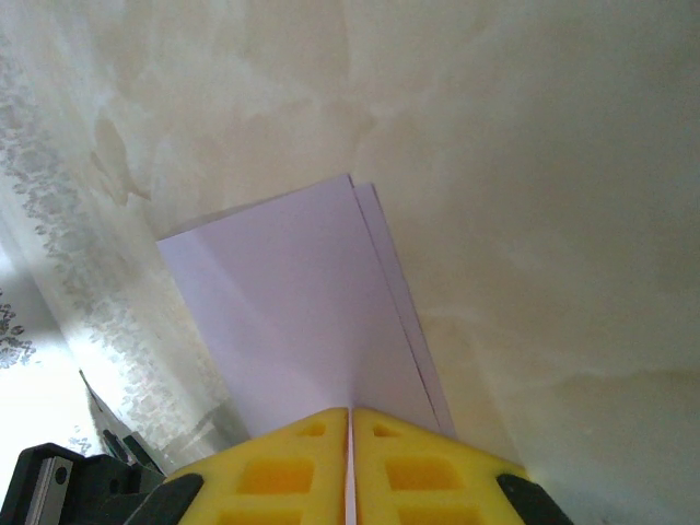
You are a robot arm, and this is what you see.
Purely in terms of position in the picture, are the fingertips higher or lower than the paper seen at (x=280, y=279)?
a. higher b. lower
b
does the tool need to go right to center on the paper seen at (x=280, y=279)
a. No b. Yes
a
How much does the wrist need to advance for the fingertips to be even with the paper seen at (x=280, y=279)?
1.3 centimeters
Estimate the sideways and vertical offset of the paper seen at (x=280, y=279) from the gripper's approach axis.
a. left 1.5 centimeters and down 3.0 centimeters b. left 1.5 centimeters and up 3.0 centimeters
b
